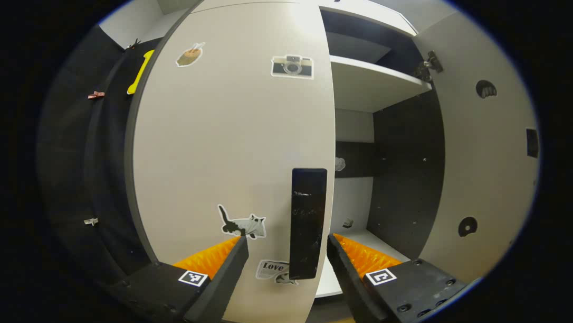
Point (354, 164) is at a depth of 19in.
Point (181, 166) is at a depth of 6in.
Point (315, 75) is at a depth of 7in.
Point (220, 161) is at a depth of 6in.
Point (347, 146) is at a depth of 19in.
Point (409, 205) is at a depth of 12in.
